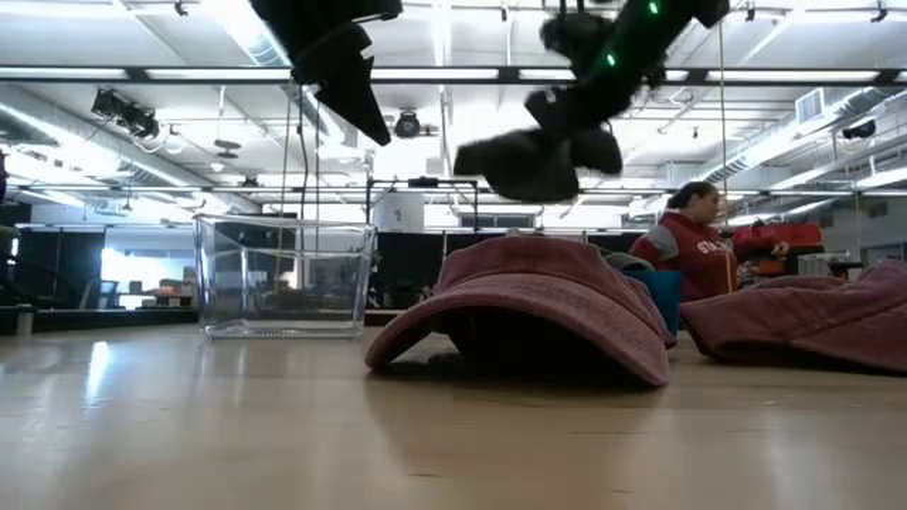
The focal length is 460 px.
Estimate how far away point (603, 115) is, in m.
0.509
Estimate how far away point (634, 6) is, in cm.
39.2
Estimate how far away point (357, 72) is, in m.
0.382
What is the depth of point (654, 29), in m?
0.390
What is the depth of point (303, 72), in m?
0.322
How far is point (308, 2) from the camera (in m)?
0.365
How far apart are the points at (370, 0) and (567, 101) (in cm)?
19.7
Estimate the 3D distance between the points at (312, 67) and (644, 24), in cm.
27.6
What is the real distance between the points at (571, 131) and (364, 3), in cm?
21.2
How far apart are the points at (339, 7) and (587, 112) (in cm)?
23.9
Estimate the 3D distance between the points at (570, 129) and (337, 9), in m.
0.226
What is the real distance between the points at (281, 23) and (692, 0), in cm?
32.6
